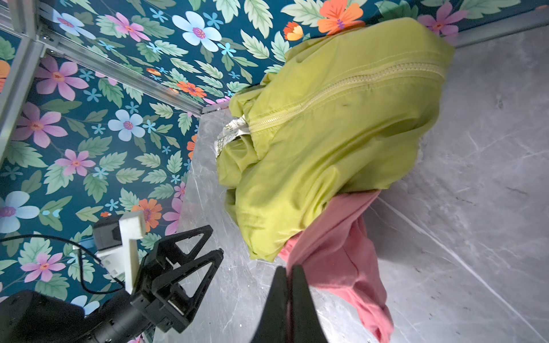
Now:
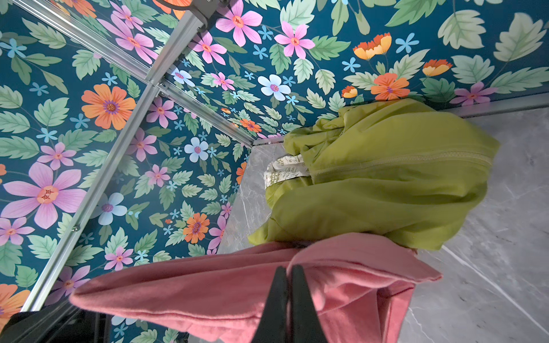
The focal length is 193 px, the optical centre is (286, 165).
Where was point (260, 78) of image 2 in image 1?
[175, 19]
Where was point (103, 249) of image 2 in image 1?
[16, 261]
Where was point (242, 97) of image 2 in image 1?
[165, 51]
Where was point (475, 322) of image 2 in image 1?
[429, 294]
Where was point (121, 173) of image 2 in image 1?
[16, 165]
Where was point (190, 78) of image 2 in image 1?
[82, 26]
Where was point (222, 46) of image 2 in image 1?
out of view
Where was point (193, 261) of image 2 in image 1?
out of view
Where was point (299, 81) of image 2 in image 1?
[227, 19]
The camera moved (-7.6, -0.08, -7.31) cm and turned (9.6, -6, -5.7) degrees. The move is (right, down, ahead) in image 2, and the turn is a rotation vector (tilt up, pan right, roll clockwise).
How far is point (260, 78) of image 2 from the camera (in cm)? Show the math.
Match in image 1: (175, 19)
Lens distortion: small, but non-square pixels can throw off triangulation
Depth by eye ≈ 48.4 cm
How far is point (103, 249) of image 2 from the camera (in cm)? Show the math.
Match in image 1: (16, 261)
Lens distortion: small, but non-square pixels can throw off triangulation
Depth by eye ≈ 54.6 cm
